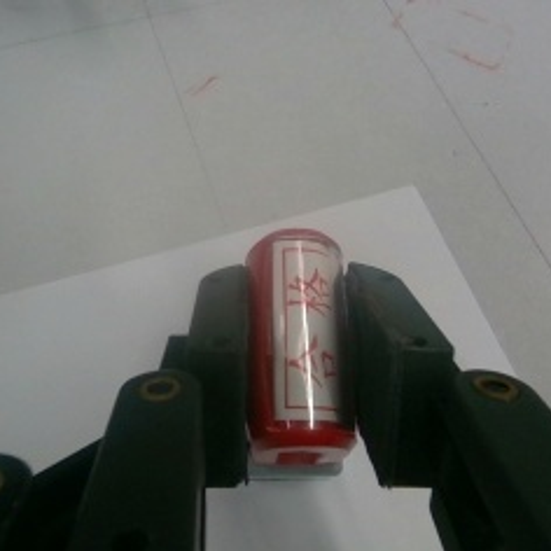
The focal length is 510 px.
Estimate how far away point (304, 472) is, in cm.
12.2
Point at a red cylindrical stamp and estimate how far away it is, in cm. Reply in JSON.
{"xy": [302, 414], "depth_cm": 8.5}
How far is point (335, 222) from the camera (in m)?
0.160
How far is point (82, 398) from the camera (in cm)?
13.6
